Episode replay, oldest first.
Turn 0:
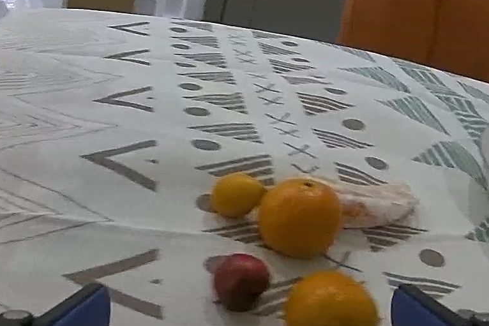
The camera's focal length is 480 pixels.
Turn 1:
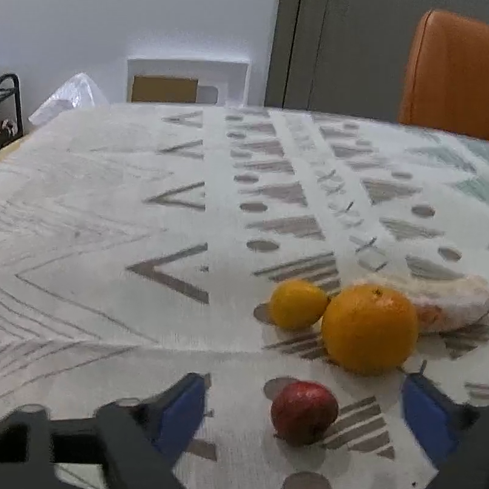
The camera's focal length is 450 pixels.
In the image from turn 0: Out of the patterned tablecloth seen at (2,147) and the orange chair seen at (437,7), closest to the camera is the patterned tablecloth.
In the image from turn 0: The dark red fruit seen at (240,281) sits 196 millimeters from the camera.
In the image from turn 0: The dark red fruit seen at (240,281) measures 25 millimeters across.
